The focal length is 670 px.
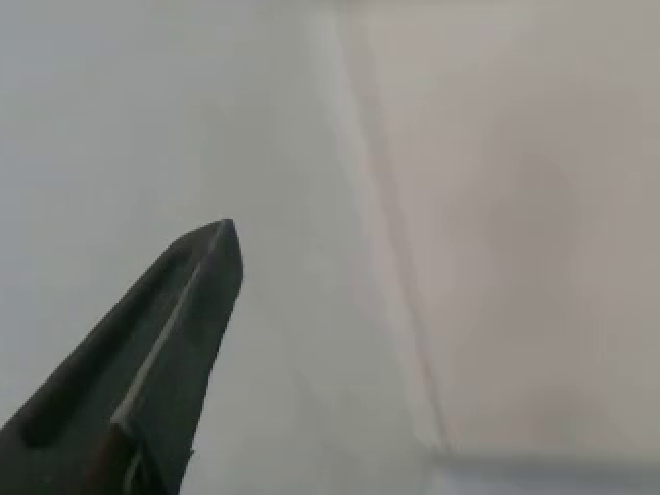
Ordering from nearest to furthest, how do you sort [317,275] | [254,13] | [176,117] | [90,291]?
[90,291] → [176,117] → [254,13] → [317,275]

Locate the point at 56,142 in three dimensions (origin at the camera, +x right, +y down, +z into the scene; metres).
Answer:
(-0.153, -0.060, 0.413)

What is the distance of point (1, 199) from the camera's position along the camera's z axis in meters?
0.385

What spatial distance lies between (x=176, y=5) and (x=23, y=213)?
0.609ft

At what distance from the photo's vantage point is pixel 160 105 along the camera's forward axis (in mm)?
479

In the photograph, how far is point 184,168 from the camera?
0.498 metres

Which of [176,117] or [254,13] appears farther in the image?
[254,13]

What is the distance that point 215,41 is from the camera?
524mm

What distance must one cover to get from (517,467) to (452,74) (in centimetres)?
54.0

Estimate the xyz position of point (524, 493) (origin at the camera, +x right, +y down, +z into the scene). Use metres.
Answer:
(0.285, 0.365, 0.952)

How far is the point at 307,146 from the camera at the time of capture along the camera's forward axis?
0.632m

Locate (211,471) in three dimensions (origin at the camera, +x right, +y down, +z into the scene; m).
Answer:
(-0.087, 0.166, 0.512)

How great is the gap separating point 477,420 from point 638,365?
8.52 inches

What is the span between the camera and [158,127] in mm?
478

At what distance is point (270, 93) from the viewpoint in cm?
58.3

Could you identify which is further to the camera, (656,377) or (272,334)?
(656,377)

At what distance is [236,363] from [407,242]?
24.4 cm

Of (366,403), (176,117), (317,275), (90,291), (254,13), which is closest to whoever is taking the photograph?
(90,291)

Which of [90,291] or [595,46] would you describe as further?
[595,46]

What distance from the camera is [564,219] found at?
0.633 metres

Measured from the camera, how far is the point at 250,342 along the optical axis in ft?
1.825

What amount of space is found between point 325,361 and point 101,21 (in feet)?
1.174

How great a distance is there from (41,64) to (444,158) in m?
0.351
